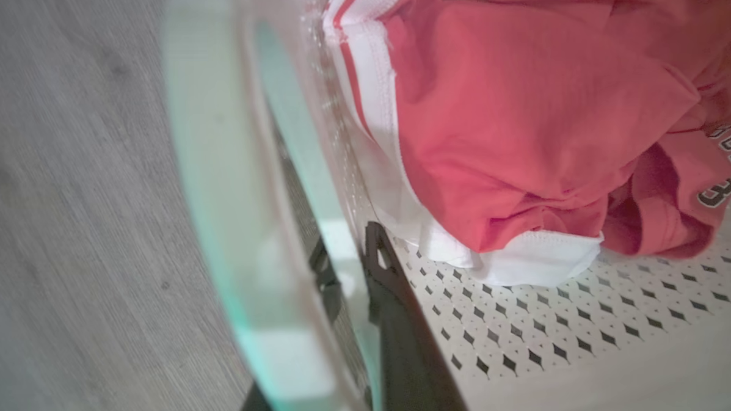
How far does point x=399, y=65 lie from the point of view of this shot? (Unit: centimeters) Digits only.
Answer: 12.9
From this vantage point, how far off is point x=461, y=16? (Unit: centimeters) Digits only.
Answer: 12.3
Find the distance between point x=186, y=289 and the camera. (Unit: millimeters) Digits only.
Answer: 365
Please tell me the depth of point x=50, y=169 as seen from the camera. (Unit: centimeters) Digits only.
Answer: 33.5
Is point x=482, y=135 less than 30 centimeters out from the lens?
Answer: yes
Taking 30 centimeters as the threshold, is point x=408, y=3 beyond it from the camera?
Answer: no
